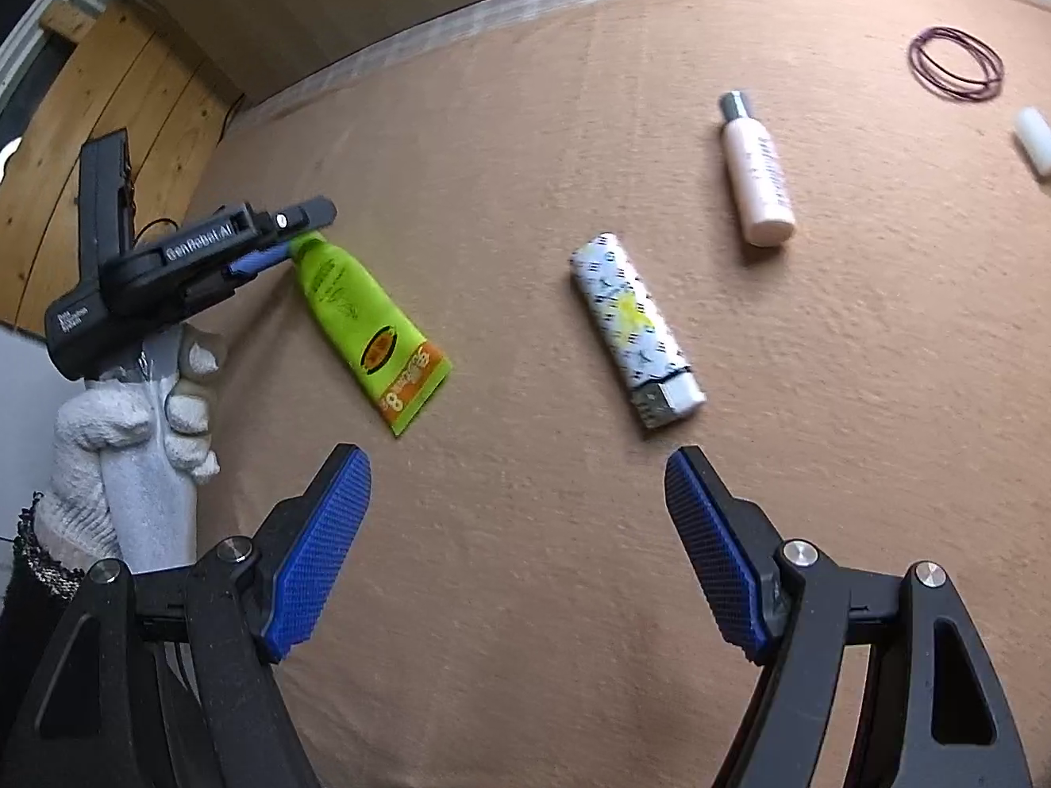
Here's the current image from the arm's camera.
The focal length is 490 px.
To reach the lime-green tube, the pale pink bottle would have to move horizontally in the image, toward the left.
toward the lime-green tube, the camera-relative depth direction for the pale pink bottle: farther
the on-screen vertical direction for getting the pale pink bottle to the white patterned cylinder is down
Taking the white patterned cylinder as reference, the lime-green tube appears on the left side in the photo.
The answer for where the lime-green tube is vertically in the image relative to the pale pink bottle is down.
